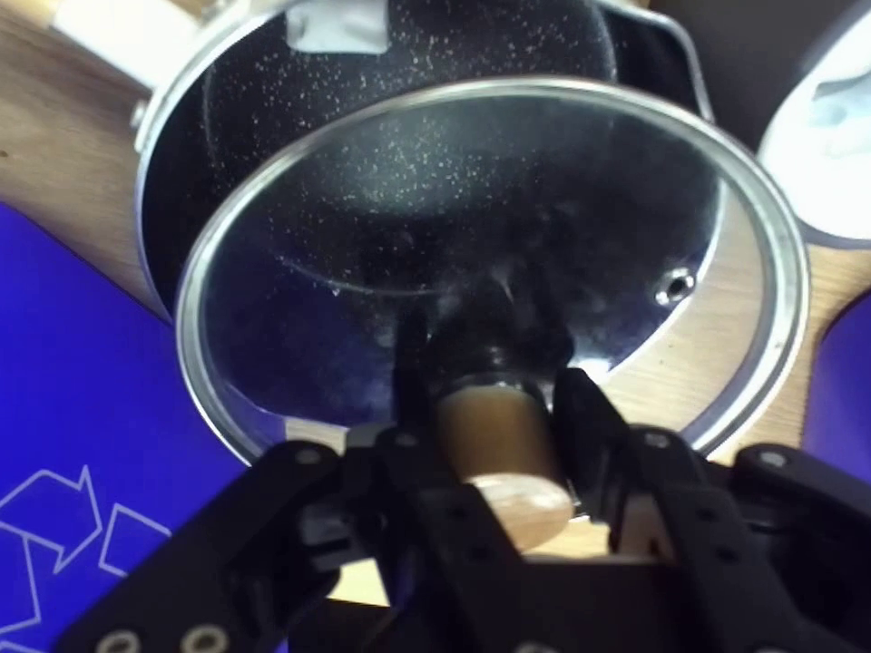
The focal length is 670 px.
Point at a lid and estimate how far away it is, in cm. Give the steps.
Location: (571, 223)
Opposite edges: (185, 273), (804, 259)
Apparent size = sqrt((804 - 185)^2 + (273 - 259)^2) = 619 px
Real size ≈ 14.4 cm
Depth = focal length * real size / apparent size = 670 * 14.4 / 619 = 15.6 cm
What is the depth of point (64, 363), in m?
0.230
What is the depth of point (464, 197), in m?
0.157
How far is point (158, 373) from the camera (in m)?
0.262
